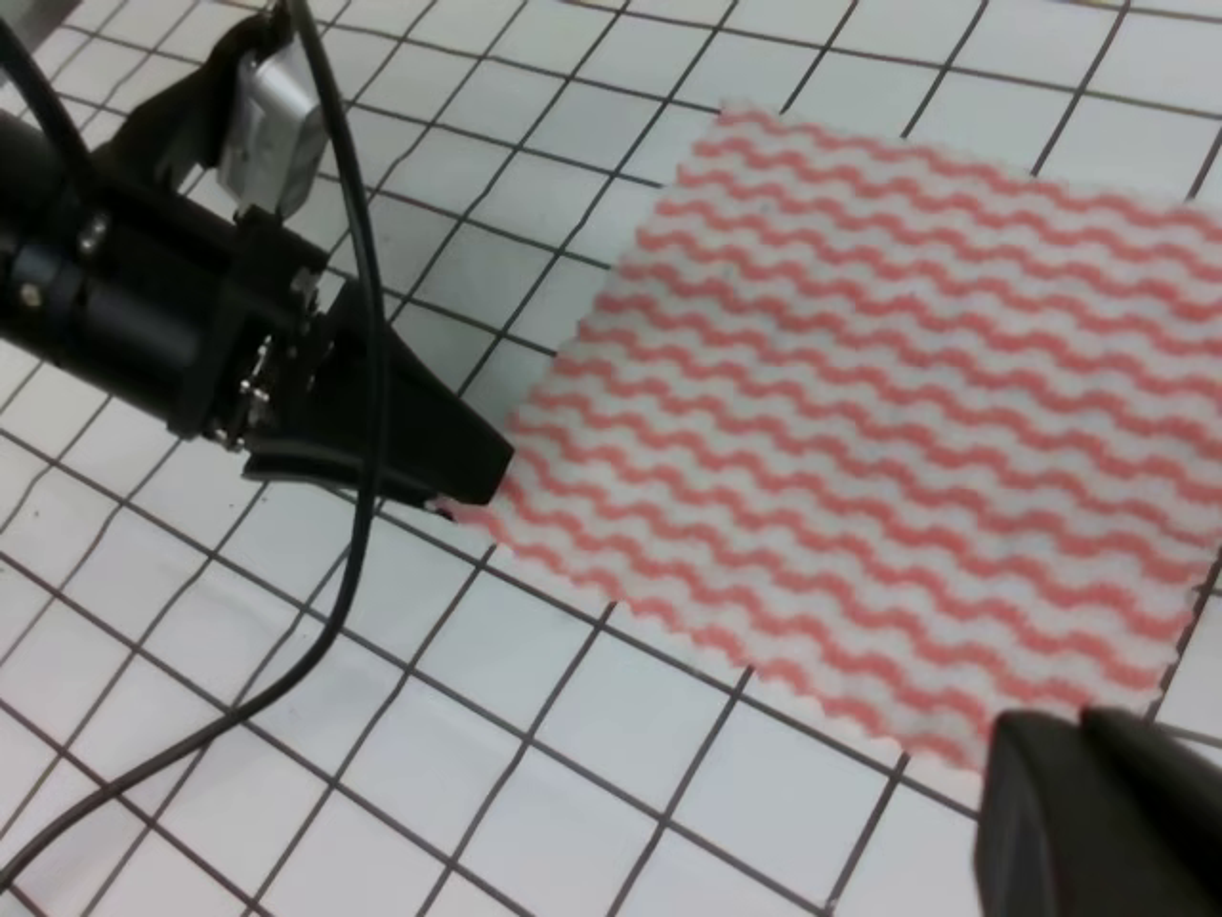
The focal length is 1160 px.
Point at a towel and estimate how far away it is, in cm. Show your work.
Location: (875, 428)
Endpoints: (615, 272), (1211, 554)
Size in pixels = √((1211 - 615)² + (554 - 272)²) = 659 px
True size ≈ 20.8 cm
Distance from the camera = focal length × true size / size in pixels = 1160 × 20.8 / 659 = 36.6 cm
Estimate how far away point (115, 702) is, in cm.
38.6
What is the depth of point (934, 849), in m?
0.287
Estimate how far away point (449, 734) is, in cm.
34.2
